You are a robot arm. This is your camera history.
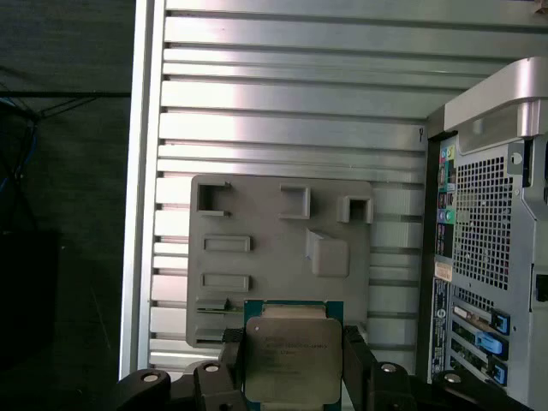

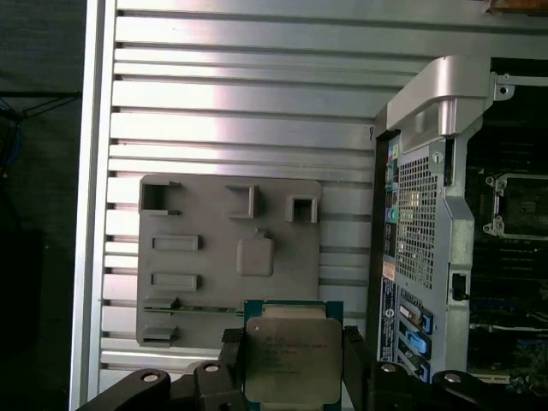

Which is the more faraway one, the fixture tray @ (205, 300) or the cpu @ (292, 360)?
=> the fixture tray
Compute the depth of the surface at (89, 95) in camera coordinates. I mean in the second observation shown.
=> 0.42 m
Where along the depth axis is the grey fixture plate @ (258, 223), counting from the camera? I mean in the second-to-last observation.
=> 0.41 m
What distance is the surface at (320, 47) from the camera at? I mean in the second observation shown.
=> 0.42 m
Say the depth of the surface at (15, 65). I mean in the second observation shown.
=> 1.29 m
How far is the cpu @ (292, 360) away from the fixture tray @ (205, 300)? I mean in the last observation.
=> 0.28 m
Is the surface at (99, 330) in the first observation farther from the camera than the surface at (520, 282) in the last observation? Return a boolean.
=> true
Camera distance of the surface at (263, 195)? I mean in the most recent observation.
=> 0.41 m
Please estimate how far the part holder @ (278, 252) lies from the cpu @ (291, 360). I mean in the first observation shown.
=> 0.26 m
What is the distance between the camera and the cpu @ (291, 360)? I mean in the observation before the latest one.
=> 0.15 m
